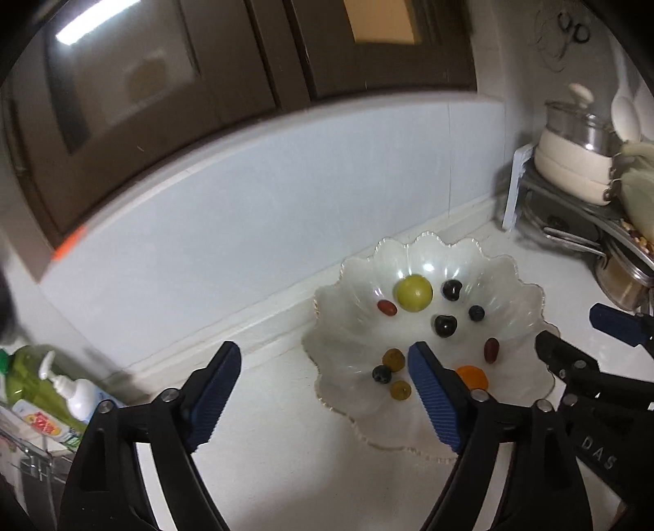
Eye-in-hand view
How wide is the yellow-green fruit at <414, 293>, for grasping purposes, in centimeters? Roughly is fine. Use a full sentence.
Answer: The yellow-green fruit at <414, 293> measures 5 centimeters across.
